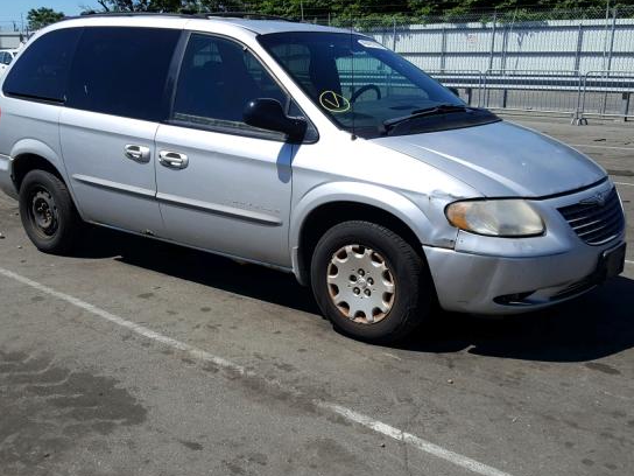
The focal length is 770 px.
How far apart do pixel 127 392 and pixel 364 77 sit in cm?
260

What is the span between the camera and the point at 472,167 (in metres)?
4.24

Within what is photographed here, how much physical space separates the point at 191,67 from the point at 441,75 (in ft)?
61.1

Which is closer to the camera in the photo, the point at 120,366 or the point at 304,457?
the point at 304,457

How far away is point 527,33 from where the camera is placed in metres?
28.1

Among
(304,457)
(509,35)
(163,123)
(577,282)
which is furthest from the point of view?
(509,35)

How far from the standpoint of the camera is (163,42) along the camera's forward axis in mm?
5433

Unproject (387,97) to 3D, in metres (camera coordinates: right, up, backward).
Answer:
(0.48, 0.95, -5.17)

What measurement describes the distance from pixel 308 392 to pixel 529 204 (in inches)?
60.9

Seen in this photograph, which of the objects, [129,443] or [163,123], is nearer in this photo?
[129,443]

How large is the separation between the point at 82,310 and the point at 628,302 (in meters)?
3.77

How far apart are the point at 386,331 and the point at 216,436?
1294 millimetres

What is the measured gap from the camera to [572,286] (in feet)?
14.1

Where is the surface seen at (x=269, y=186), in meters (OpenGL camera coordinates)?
(-0.29, 0.32, -4.74)

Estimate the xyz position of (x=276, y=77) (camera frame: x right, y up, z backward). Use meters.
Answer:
(-0.25, 1.01, -4.82)

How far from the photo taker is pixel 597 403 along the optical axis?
3883mm

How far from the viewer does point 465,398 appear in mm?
3938

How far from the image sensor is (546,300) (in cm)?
422

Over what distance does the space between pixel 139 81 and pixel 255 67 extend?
3.42 ft

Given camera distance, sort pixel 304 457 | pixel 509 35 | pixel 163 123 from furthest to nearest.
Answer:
1. pixel 509 35
2. pixel 163 123
3. pixel 304 457

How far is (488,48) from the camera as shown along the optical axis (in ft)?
94.1

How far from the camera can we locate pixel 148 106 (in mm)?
5384

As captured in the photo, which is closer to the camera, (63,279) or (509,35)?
(63,279)
